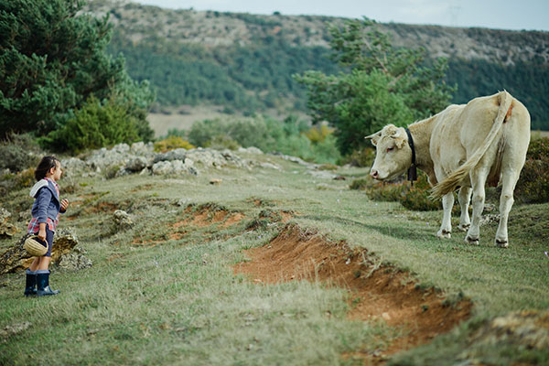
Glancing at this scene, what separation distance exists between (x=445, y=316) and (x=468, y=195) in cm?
505

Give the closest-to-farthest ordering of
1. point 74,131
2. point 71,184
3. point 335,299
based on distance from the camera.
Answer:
point 335,299 < point 71,184 < point 74,131

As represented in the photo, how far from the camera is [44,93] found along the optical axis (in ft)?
94.2

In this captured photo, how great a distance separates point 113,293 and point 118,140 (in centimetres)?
2535

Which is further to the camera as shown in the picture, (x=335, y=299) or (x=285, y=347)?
(x=335, y=299)

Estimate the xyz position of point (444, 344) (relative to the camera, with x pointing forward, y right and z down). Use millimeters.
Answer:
(3309, 1264, 1203)

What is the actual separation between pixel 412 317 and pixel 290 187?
614 inches

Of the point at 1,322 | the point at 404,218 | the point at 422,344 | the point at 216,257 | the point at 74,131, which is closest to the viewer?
the point at 422,344

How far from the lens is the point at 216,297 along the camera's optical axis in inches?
223

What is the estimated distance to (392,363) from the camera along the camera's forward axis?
3.17 metres

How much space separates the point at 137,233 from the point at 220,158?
1256 centimetres

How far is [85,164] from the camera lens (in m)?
22.9

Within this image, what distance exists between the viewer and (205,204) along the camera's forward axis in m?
13.5

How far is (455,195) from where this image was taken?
12.7m

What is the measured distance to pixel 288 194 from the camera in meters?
15.4

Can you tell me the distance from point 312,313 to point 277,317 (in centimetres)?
37

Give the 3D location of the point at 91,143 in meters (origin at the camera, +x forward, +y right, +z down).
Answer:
(28.66, -11.83, -2.57)

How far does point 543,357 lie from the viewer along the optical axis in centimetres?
279

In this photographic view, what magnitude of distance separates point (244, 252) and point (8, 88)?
27137 millimetres

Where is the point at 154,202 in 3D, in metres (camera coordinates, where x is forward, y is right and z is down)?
(14.66, -3.97, 0.65)

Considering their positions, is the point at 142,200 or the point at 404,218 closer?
the point at 404,218

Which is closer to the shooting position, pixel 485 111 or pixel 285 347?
pixel 285 347

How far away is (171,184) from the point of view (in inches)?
698
